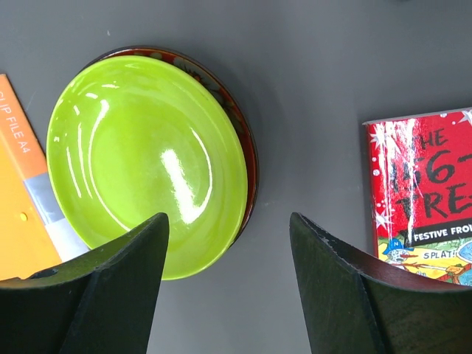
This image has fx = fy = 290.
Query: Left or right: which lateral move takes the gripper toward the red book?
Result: Right.
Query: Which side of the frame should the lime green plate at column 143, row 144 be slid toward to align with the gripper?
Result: Right.
